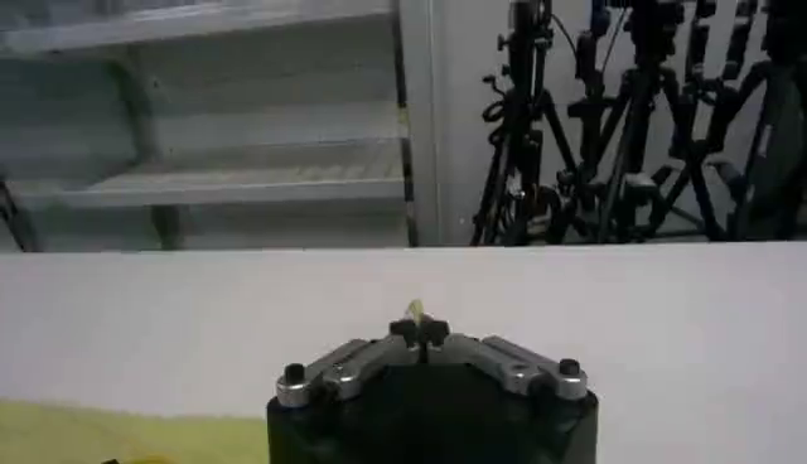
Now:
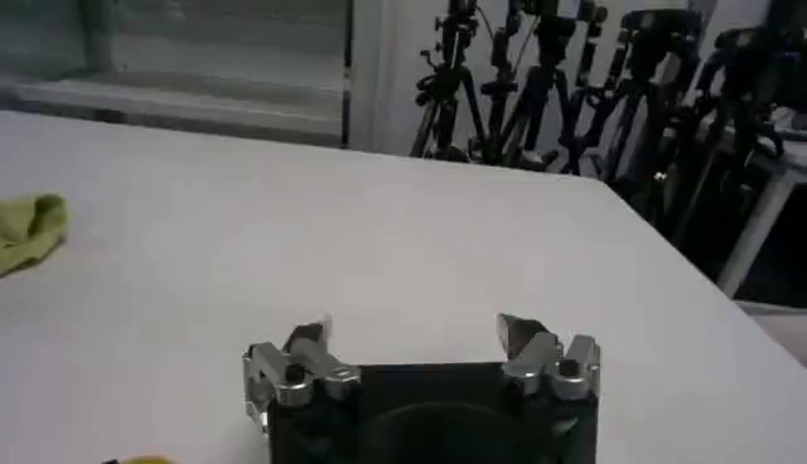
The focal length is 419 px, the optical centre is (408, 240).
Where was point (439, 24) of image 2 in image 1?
[503, 43]
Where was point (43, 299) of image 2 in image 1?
out of view
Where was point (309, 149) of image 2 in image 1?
[375, 253]
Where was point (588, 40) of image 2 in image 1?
[697, 24]
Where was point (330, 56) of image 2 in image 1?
[382, 99]
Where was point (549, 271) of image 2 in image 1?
out of view
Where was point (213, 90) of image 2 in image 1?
[259, 161]
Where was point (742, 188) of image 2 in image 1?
out of view
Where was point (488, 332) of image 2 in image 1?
out of view
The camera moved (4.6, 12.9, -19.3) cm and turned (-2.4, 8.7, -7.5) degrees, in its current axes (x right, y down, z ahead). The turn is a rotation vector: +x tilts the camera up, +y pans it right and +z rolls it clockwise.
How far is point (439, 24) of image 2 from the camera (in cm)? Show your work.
In image 1: (503, 43)
Lens distortion: small
With the camera's turn undone = (503, 43) rotated by (2.4, -8.7, 7.5) degrees = (465, 37)
Parallax in x = 465 - 439 = 26 px
Pixels from centre = 465 - 408 = 57 px
Depth = (focal length · move right - pixels from centre · move ahead) / parallax = (419 · 4.6 - 57 · (-19.3)) / 26 = (1927.4 - (-1100.1)) / 26 = 3027.5 / 26 = 116.4 cm
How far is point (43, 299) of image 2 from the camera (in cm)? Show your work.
In image 1: out of view, so can't triangulate
Depth ≈ 29.4 cm
